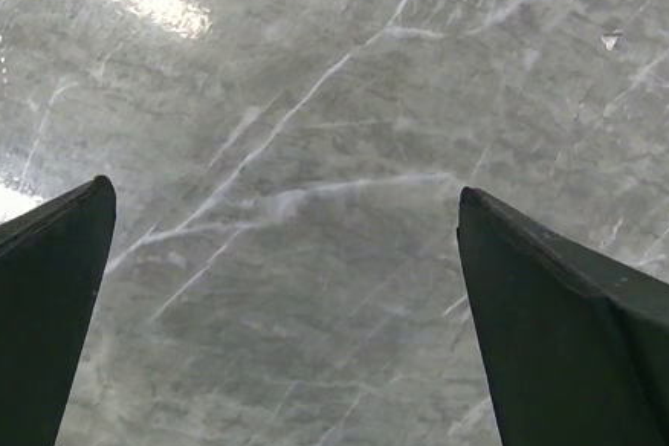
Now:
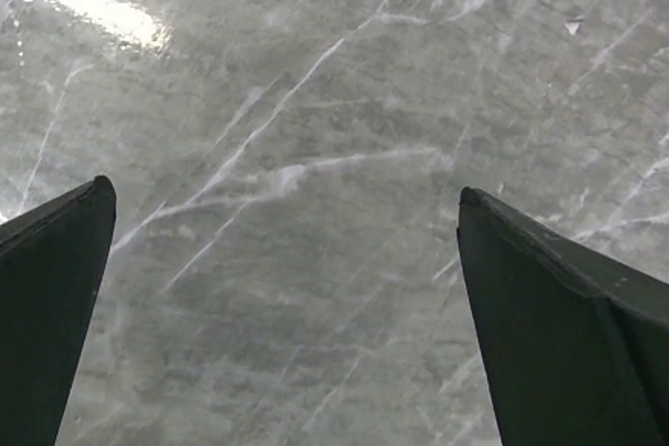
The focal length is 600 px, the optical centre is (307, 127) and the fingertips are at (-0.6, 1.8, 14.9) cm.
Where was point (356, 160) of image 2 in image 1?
[362, 185]
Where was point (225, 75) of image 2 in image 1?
[220, 94]
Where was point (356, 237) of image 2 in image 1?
[360, 267]
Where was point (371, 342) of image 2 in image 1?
[374, 379]
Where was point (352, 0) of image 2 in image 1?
[360, 13]
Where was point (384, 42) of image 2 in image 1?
[394, 58]
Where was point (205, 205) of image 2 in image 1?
[196, 231]
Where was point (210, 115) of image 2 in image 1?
[202, 136]
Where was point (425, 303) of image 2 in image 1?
[434, 339]
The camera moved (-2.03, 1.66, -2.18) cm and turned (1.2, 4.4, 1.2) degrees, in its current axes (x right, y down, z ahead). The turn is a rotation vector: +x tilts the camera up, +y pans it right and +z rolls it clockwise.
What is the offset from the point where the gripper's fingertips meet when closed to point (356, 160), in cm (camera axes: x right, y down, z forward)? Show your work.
Same point in image 1: (362, 185)
Lens distortion: small
Corrected for the turn = (362, 185) rotated by (-1.2, -4.4, -1.2) degrees = (317, 197)
Parallax in x = 317 − 356 = -39 px
Pixels from centre = 317 − 307 = 10 px
Depth = (focal length × move right − pixels from centre × move ahead) ÷ parallax = (600 × (-2.03) − 10 × (-2.18)) ÷ (-39) = (-1218 − (-21.8)) ÷ (-39) = -1196.2 ÷ (-39) = 30.7 cm
Right of the camera = (x − centre x) × depth ÷ focal length = (356 − 307) × 30.7 ÷ 600 = 2.5 cm
Down from the camera = (y − centre y) × depth ÷ focal length = (160 − 127) × 30.7 ÷ 600 = 1.7 cm
Offset = (right, down, depth) − fingertips = (2.5, 1.7, 30.7) − (-0.6, 1.8, 14.9) = (3.1, -0.1, 15.8) cm
If I closed now, would that point be between the fingertips? no
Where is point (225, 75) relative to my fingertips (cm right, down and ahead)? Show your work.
Same point in image 1: (220, 94)
Lens distortion: small
Corrected for the turn = (220, 94) rotated by (-1.2, -4.4, -1.2) degrees = (172, 109)
Parallax in x = 172 − 225 = -53 px
Pixels from centre = 172 − 307 = -135 px
Depth = (focal length × move right − pixels from centre × move ahead) ÷ parallax = (600 × (-2.03) − (-135) × (-2.18)) ÷ (-53) = (-1218 − 294.3) ÷ (-53) = -1512.3 ÷ (-53) = 28.5 cm
Right of the camera = (x − centre x) × depth ÷ focal length = (225 − 307) × 28.5 ÷ 600 = -3.9 cm
Down from the camera = (y − centre y) × depth ÷ focal length = (75 − 127) × 28.5 ÷ 600 = -2.5 cm
Offset = (right, down, depth) − fingertips = (-3.9, -2.5, 28.5) − (-0.6, 1.8, 14.9) = (-3.3, -4.3, 13.6) cm
If I closed now, would that point be between the fingertips? no
